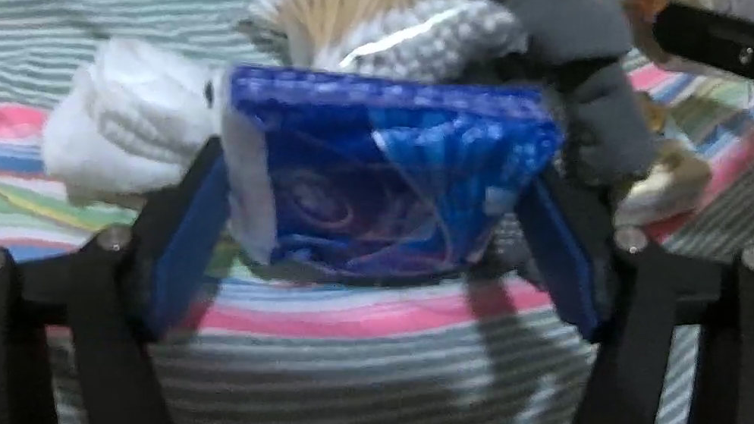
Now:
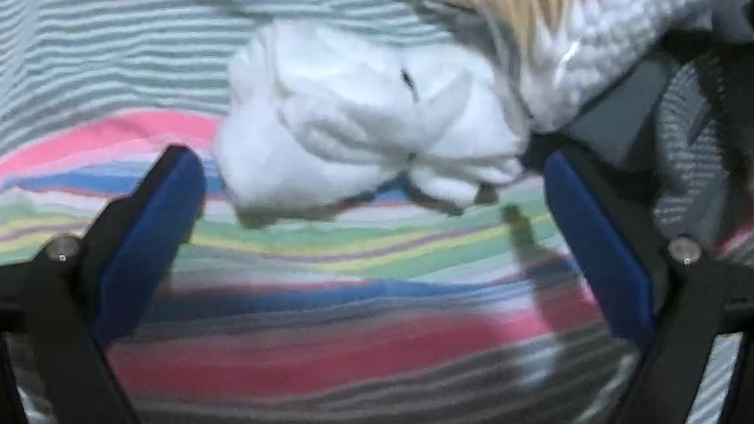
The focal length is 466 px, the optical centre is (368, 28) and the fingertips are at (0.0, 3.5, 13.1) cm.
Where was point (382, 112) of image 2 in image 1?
[169, 112]
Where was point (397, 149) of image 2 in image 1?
[188, 149]
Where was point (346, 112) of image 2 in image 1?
[137, 108]
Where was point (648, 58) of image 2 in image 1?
[456, 81]
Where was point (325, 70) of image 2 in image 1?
[136, 78]
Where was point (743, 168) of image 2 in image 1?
[608, 200]
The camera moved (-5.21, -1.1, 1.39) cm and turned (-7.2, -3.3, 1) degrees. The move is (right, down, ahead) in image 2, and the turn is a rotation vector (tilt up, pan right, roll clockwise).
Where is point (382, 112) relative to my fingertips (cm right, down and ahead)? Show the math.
Same point in image 1: (169, 112)
Lens distortion: too large to triangulate
Depth by eye ≈ 11.4 cm
Right of the camera = (x - centre x) × depth / focal length = (382 - 368) × 11.4 / 466 = 0.3 cm
Down from the camera = (y - centre y) × depth / focal length = (112 - 28) × 11.4 / 466 = 2.1 cm
Offset = (right, down, depth) - fingertips = (0.3, 2.1, 11.4) - (0.0, 3.5, 13.1) = (0.3, -1.4, -1.7) cm
Would the fingertips close on that exact spot? maybe
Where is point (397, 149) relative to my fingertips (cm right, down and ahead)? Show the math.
Same point in image 1: (188, 149)
Lens distortion: too large to triangulate
Depth by eye ≈ 11.8 cm
Right of the camera = (x - centre x) × depth / focal length = (397 - 368) × 11.8 / 466 = 0.7 cm
Down from the camera = (y - centre y) × depth / focal length = (149 - 28) × 11.8 / 466 = 3.1 cm
Offset = (right, down, depth) - fingertips = (0.7, 3.1, 11.8) - (0.0, 3.5, 13.1) = (0.7, -0.4, -1.3) cm
Would the fingertips close on that exact spot? yes
